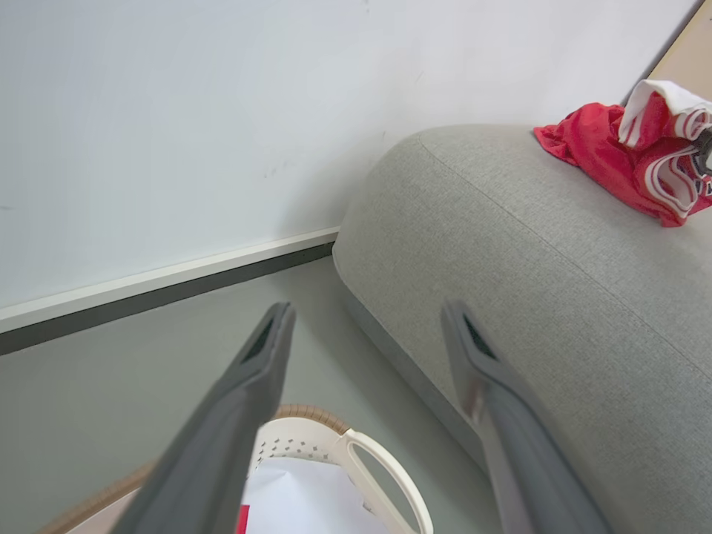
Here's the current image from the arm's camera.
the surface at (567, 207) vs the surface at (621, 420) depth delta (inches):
3
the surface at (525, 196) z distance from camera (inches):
15
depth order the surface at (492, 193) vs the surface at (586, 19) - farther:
surface at (586, 19)
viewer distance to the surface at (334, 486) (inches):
14
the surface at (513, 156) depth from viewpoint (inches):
17
